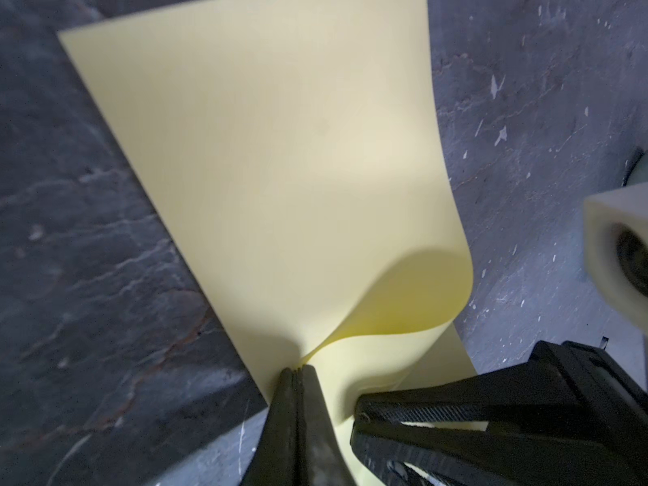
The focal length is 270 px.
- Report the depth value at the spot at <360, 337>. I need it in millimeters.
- The spot at <360, 337> is at a depth of 110 mm.
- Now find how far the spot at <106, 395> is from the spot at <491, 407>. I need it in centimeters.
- The spot at <491, 407> and the spot at <106, 395> are 12.7 cm apart.
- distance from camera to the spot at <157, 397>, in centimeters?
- The depth of the spot at <157, 397> is 7.0 cm.
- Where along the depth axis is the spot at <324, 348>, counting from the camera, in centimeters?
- The camera is separated from the spot at <324, 348> by 10.2 cm.
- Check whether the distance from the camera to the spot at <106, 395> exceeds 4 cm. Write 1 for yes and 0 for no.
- 1
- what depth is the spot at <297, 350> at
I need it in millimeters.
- The spot at <297, 350> appears at a camera distance of 96 mm.
